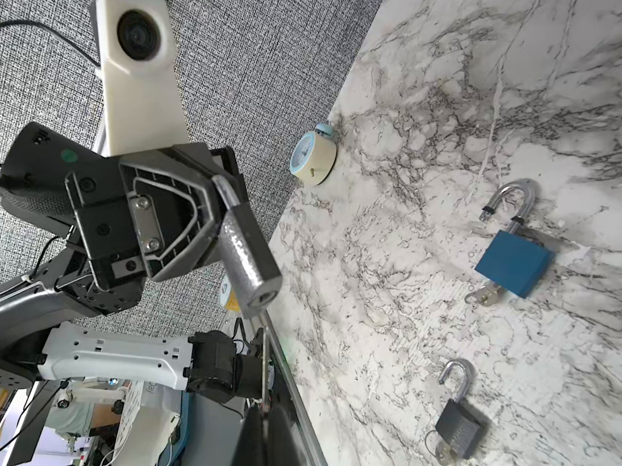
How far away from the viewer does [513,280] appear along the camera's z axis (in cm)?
27.8

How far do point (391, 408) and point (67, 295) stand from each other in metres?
0.344

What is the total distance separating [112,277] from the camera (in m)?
0.172

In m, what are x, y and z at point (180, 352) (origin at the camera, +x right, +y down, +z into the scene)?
(-0.197, 0.167, 0.458)

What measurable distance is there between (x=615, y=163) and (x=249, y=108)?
0.593 m

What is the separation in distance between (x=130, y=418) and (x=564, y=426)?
94.3cm

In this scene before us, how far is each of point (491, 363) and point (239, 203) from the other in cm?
26.5

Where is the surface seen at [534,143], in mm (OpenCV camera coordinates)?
(195, -74, 318)

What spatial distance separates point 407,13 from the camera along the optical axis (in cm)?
56.0

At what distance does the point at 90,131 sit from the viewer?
1.931 ft

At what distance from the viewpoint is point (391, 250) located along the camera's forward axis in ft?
1.366

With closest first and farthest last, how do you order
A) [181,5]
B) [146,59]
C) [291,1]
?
1. [146,59]
2. [181,5]
3. [291,1]

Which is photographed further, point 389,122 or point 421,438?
point 389,122

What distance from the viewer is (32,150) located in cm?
20.2

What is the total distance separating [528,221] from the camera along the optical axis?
300mm

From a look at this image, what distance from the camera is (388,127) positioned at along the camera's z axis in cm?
50.6

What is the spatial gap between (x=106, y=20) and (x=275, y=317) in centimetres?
52.2

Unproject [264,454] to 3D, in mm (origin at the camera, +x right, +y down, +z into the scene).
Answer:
(-11, 46, 71)

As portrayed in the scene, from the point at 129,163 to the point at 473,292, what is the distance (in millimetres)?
299

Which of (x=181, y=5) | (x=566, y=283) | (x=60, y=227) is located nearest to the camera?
(x=60, y=227)

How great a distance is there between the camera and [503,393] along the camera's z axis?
270 millimetres

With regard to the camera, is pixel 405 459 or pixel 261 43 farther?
pixel 261 43

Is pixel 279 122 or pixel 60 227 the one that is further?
pixel 279 122
